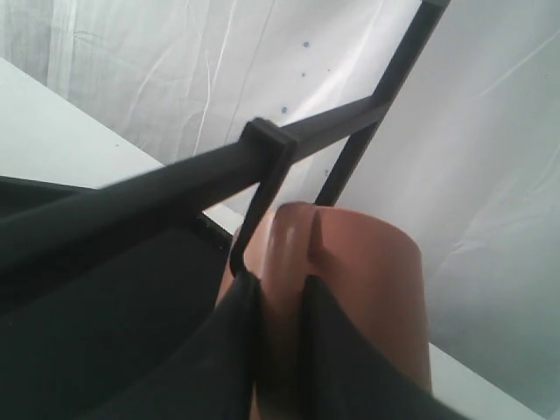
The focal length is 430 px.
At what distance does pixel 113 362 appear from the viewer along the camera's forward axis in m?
0.214

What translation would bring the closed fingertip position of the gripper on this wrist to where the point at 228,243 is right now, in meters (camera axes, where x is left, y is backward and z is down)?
(0.036, -0.194, 0.006)

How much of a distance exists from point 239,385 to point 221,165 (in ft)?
0.154

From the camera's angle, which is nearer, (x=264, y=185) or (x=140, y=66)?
(x=264, y=185)

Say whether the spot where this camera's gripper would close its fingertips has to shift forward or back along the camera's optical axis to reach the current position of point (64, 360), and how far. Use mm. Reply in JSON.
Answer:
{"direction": "forward", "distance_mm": 87}

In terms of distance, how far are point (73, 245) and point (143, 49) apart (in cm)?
78.2

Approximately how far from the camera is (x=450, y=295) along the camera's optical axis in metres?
0.652

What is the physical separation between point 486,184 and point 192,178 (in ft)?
1.862

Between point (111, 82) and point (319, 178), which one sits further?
point (111, 82)

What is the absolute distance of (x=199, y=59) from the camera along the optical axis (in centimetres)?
72.3

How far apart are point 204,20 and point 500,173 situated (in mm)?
496

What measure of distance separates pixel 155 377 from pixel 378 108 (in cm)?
15.5

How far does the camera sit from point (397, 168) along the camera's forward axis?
2.037 ft

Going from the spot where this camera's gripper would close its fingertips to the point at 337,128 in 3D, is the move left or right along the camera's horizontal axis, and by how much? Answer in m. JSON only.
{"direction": "right", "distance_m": 0.021}

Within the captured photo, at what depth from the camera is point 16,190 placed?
275 mm

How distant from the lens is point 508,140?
546mm

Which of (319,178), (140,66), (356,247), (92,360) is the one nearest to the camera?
(356,247)

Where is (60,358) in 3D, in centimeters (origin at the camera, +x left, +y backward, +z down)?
(10.4, -20.8, 7.9)

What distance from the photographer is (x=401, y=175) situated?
622 millimetres

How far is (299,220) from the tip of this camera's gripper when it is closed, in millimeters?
26

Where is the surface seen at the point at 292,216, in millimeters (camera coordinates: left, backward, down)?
(-4, -114, 6)

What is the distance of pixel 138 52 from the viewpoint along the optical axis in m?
0.780

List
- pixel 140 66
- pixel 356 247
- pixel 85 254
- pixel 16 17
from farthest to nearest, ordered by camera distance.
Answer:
pixel 16 17 → pixel 140 66 → pixel 356 247 → pixel 85 254

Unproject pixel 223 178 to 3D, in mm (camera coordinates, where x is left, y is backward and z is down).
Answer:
(12, -97, -3)

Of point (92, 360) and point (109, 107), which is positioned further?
point (109, 107)

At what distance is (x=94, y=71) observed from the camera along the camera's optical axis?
0.846m
